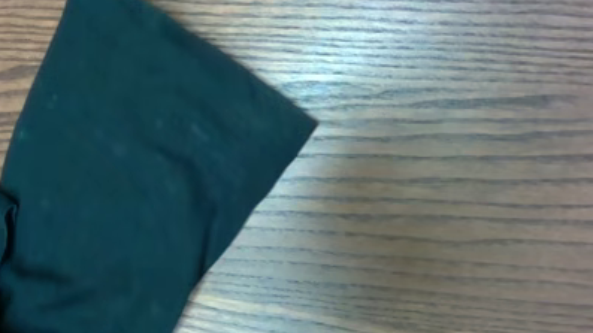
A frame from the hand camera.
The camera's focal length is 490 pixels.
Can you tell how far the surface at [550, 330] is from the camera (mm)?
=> The camera is 244 millimetres from the surface at [550, 330].
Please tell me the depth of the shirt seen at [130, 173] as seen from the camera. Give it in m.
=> Roughly 0.259 metres from the viewpoint.
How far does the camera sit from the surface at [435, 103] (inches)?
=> About 9.4 inches from the camera.
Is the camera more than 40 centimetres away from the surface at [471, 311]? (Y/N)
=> N
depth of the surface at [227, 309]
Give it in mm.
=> That's 262 millimetres.
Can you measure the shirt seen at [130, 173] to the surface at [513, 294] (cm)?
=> Best guess: 20.5 centimetres.
